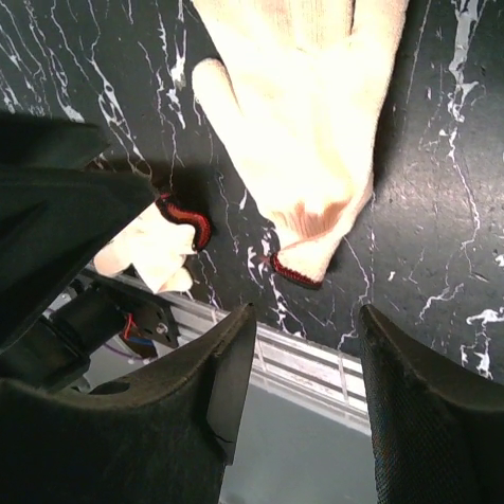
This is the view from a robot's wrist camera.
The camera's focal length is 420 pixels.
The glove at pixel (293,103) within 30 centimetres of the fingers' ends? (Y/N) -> Y
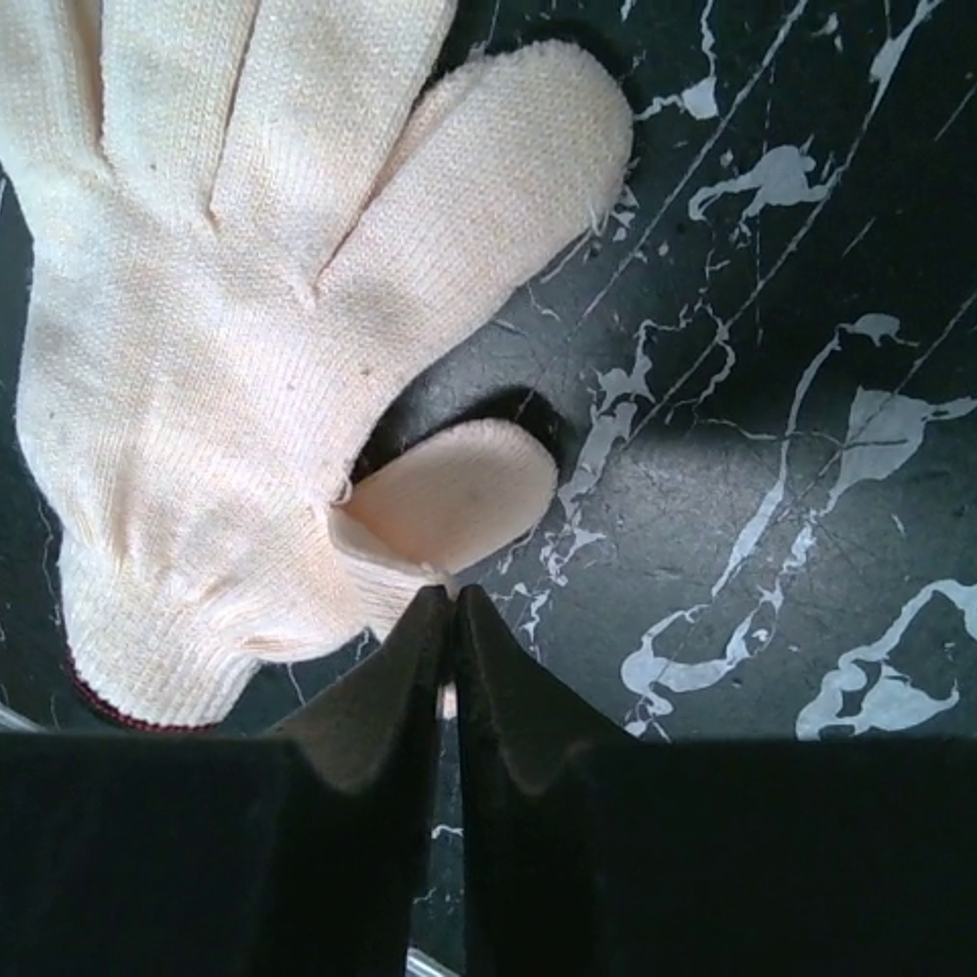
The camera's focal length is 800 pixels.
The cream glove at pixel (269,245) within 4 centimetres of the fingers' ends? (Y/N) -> N
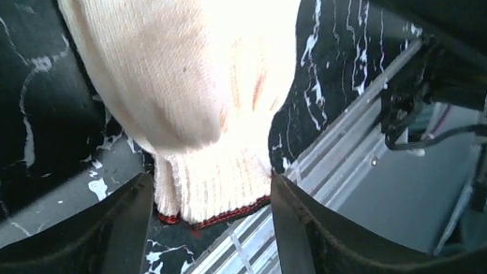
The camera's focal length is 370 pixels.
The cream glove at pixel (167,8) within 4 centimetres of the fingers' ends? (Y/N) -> N
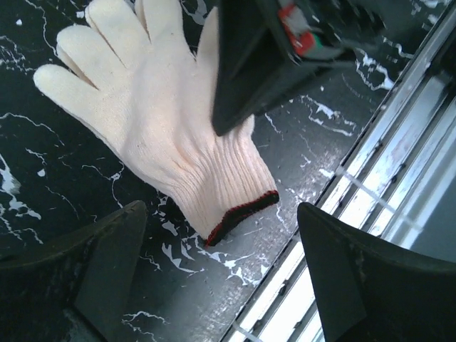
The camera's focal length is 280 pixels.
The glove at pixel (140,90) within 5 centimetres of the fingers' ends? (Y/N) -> N
